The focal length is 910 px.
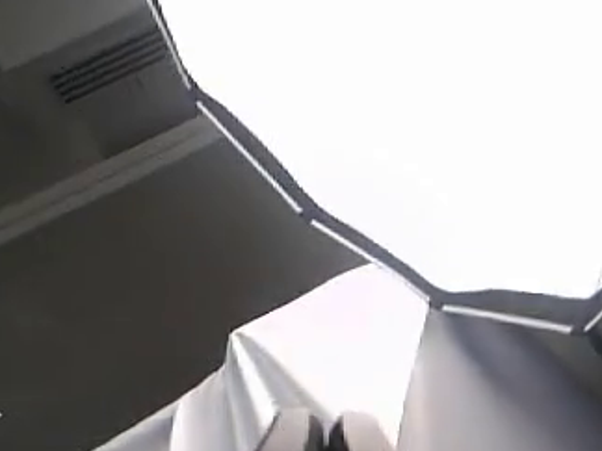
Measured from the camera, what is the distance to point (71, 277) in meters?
3.042

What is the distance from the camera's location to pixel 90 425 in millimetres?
3561

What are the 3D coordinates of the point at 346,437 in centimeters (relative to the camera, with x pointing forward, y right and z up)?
(10.6, 0.5, -2.5)

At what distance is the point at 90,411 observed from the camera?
3503 millimetres

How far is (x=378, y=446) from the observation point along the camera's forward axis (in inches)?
3.99

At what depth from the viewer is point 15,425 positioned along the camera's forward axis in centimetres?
343.0

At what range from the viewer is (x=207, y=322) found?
3383 millimetres

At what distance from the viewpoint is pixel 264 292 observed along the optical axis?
3374mm

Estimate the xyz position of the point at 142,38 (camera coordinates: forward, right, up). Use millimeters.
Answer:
(2379, -405, 478)

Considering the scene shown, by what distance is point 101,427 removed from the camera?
141.29 inches

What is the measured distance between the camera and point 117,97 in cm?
253.8
